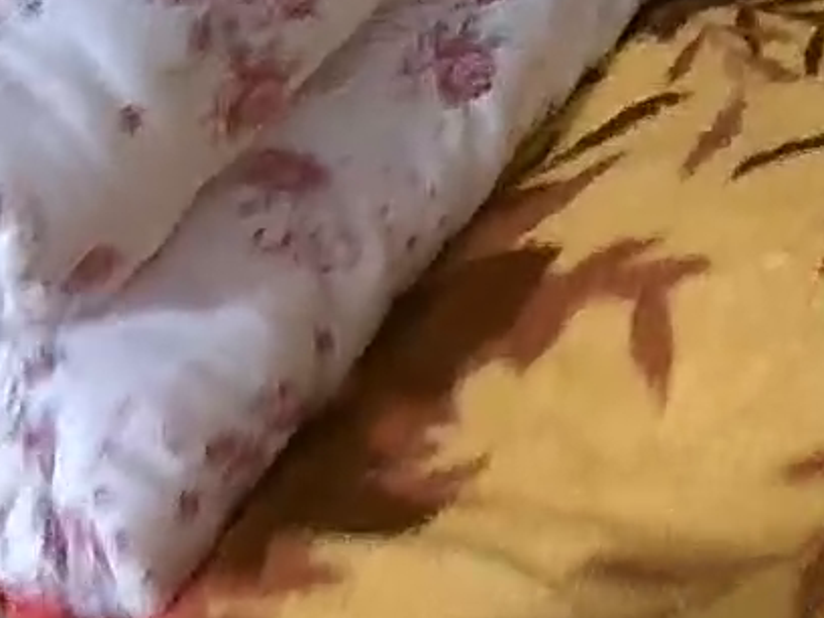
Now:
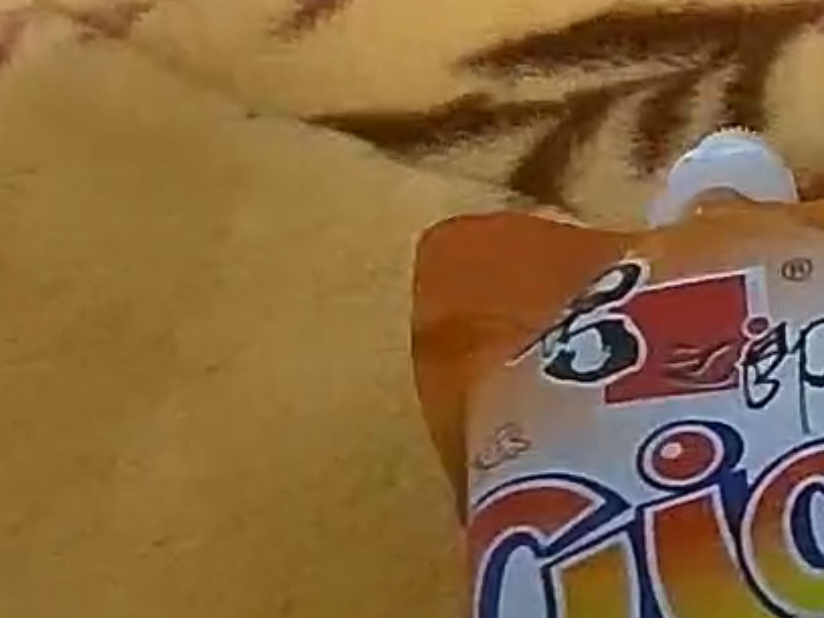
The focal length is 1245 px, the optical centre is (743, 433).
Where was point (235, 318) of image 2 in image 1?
out of view
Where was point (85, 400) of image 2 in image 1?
out of view
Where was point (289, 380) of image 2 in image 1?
out of view
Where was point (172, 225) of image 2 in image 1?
out of view
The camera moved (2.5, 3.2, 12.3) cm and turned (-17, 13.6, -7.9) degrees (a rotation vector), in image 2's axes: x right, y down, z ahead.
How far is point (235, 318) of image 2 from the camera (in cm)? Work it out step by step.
In image 1: out of view, so can't triangulate
Depth ≈ 19.1 cm
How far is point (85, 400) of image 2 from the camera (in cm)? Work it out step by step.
In image 1: out of view, so can't triangulate
Depth ≈ 18.3 cm
